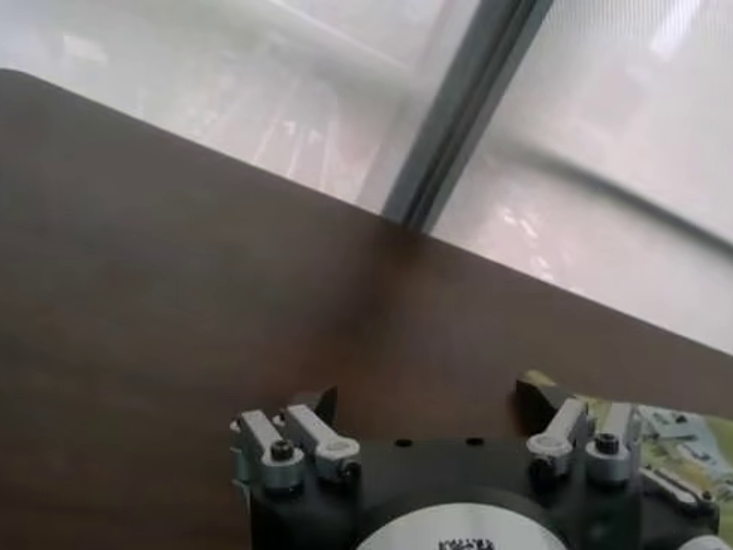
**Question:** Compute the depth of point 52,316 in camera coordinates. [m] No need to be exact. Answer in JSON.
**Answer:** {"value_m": 0.35}

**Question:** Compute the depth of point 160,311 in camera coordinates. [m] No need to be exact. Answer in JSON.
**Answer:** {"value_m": 0.39}

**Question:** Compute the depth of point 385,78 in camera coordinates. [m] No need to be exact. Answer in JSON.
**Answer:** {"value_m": 0.75}

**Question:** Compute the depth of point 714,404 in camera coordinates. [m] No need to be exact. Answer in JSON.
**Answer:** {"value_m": 0.61}

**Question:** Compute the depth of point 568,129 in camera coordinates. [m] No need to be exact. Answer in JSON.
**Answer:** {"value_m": 0.78}

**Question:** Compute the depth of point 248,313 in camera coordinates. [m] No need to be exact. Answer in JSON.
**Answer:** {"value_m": 0.42}

